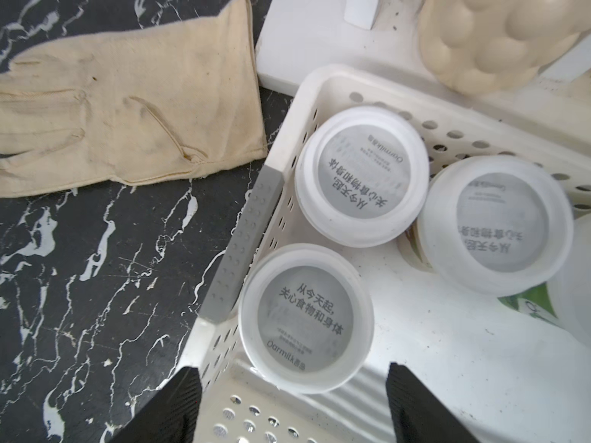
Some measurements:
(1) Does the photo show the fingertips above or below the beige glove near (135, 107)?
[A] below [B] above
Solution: [A]
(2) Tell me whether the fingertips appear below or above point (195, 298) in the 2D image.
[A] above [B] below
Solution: [B]
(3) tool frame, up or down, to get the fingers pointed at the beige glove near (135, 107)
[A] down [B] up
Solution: [B]
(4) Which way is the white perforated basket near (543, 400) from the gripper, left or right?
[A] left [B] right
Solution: [B]
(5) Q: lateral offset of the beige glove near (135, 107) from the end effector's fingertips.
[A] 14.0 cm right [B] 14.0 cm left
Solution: [B]
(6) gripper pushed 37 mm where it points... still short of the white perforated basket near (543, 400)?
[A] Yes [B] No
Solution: [A]
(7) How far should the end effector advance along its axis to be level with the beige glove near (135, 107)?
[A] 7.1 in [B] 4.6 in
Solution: [A]
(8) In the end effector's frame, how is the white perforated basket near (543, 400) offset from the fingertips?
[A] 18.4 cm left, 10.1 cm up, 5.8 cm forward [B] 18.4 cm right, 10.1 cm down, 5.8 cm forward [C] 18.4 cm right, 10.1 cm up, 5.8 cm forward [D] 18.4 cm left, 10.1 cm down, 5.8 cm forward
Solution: [B]
